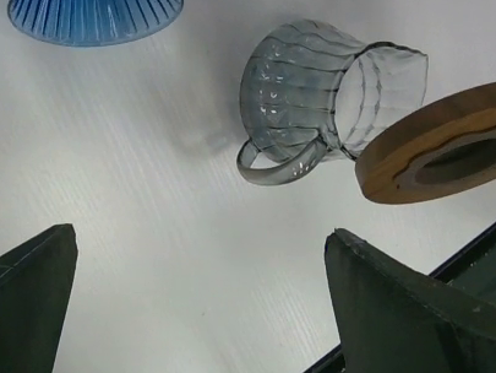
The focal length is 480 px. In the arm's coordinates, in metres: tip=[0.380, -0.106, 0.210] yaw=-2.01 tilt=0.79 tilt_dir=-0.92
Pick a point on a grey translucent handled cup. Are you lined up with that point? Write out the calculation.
Grey translucent handled cup: pixel (320, 90)
Where the gripper would land if it went straight down: (82, 159)
Offset right in the image ≈ 0.142 m
Offset up in the image ≈ 0.044 m
Image right, in the arm's axes = (cos(yaw), sin(yaw)) = (cos(-2.01), sin(-2.01)) = (-0.425, -0.905)
Image up, in the arm's axes = (-sin(yaw), cos(yaw)) = (0.905, -0.425)
Move = offset right · image right + offset up · image up = 0.142 · (-0.425, -0.905) + 0.044 · (0.905, -0.425) = (-0.021, -0.147) m
Goal = tip + move = (0.380, -0.106) + (-0.021, -0.147) = (0.359, -0.253) m
Distance to move = √((-0.021)² + (-0.147)²) = 0.148 m
Lined up (within 0.02 m)? 0.148 ≥ 0.02, so no
